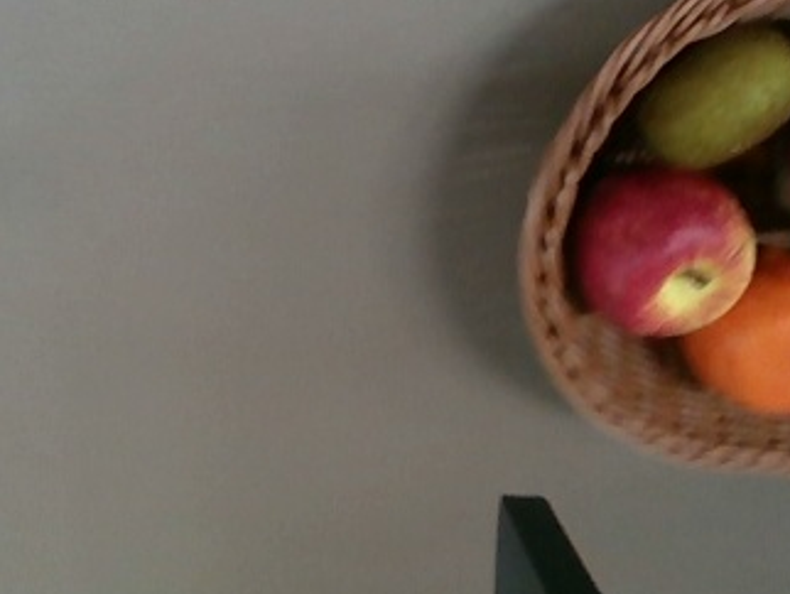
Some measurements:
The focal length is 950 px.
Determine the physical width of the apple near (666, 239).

~71 mm

